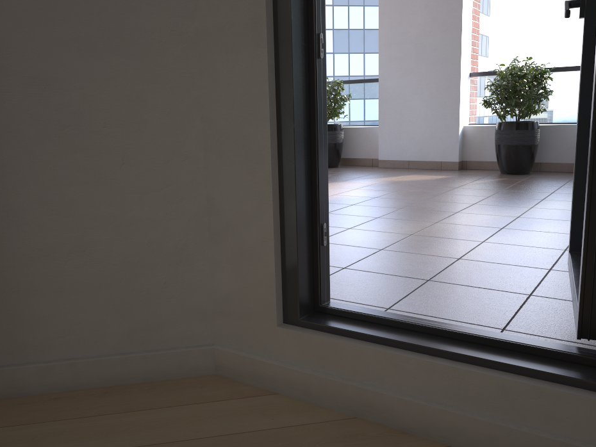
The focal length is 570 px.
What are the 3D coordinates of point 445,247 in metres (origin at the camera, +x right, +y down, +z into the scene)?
(0.76, 0.12, 2.92)

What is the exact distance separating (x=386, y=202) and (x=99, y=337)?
10.00 ft

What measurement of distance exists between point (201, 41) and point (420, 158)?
5436 millimetres

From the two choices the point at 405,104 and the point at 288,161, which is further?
the point at 405,104

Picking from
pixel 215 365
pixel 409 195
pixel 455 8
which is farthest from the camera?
pixel 455 8

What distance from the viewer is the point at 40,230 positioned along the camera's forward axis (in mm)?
1612

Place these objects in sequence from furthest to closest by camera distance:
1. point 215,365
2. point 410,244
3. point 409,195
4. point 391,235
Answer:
point 409,195, point 391,235, point 410,244, point 215,365

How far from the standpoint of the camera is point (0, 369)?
1.65 metres

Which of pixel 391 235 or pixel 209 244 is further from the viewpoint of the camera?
pixel 391 235

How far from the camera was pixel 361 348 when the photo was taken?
1.48m

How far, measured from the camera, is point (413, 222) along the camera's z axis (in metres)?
3.59

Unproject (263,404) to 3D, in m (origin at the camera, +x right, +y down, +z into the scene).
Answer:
(-0.10, 0.51, 1.59)

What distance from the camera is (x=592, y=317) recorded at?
1355mm

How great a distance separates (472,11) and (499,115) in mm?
1407

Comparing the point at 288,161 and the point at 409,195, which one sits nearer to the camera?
the point at 288,161

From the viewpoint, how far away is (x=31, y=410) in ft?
5.22

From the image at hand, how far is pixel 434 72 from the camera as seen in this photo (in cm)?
647

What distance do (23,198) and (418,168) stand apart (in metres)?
5.67

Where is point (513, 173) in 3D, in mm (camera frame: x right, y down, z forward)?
(2255, -520, 5957)

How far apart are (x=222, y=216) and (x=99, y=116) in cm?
44

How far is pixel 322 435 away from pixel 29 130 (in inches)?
44.5

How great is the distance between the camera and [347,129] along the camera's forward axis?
7376 mm

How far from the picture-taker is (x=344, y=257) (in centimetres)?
278
